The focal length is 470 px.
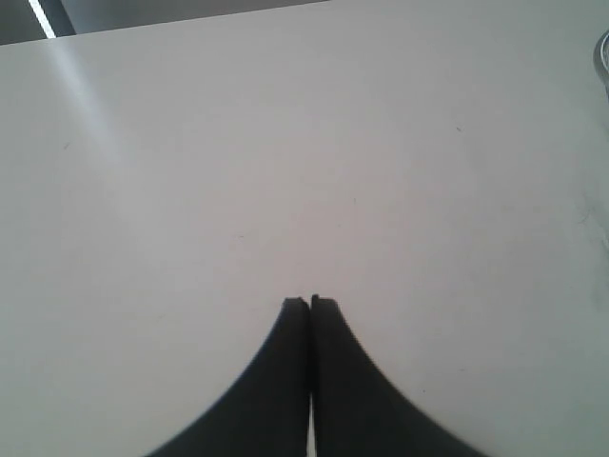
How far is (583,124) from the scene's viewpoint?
382 millimetres

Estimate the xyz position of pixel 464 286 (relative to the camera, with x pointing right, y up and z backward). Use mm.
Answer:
(94, -46, -273)

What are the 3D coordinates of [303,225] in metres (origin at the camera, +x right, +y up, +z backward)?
(0.000, -0.012, -0.327)

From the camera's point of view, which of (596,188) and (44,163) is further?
(44,163)

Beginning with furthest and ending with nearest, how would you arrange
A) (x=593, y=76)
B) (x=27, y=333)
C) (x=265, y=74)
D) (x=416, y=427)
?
(x=265, y=74) > (x=593, y=76) > (x=27, y=333) > (x=416, y=427)

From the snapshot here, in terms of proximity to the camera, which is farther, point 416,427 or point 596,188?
point 596,188

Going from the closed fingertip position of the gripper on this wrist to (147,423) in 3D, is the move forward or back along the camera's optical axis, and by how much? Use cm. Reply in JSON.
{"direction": "forward", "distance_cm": 11.1}

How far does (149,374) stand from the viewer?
251mm

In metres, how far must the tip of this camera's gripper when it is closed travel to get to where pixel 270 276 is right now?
0.177

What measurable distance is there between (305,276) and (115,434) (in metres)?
0.130

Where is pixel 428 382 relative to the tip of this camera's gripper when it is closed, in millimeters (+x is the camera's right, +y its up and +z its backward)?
(60, -54, -113)

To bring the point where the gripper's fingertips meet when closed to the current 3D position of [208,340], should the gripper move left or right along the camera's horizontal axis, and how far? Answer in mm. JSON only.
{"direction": "left", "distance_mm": 54}

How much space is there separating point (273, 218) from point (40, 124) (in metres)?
0.299

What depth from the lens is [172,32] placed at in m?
0.633

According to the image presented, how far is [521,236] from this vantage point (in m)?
0.298

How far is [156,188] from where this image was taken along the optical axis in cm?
37.8

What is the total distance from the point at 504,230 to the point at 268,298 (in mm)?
157

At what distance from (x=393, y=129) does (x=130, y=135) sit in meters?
0.244

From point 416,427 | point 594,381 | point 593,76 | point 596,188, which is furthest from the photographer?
point 593,76

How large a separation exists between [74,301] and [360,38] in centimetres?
42.1

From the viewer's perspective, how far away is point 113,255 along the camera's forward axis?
1.063ft

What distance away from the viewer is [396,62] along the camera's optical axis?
500mm

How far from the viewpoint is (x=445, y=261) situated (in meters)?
0.289

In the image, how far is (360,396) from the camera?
0.245 feet

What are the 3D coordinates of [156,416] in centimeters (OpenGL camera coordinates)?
(-7.2, -10.3, -23.3)

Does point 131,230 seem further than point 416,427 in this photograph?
Yes
